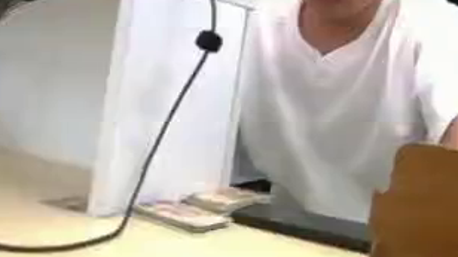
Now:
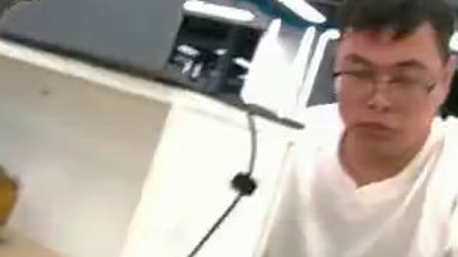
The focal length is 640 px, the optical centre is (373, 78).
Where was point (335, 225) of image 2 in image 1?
[305, 95]
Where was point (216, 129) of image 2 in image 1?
out of view
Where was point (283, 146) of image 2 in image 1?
[242, 11]
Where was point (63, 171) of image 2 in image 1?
[25, 78]
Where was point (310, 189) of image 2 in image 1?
[275, 65]
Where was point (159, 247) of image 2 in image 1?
[137, 114]
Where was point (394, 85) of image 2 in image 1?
out of view
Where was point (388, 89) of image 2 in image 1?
out of view
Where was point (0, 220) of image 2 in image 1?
out of view
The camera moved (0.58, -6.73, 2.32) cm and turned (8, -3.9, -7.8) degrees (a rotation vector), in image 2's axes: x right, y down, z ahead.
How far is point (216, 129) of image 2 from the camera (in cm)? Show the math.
In image 1: out of view, so can't triangulate
Depth by eye ≈ 63.9 cm
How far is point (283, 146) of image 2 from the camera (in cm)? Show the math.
In image 1: (242, 11)
Lens distortion: small
With the camera's turn undone = (242, 11) rotated by (-8, 3.9, 7.8) degrees = (292, 87)
Parallax in y = 87 - 146 = -59 px
Pixels from centre = 87 - 78 = 9 px
Depth = (focal length · move down - pixels from centre · move ahead) / parallax = (640 · (-6.73) - 9 · 2.32) / (-59) = (-4307.2 - 20.88) / (-59) = -4328.08 / (-59) = 73.4 cm
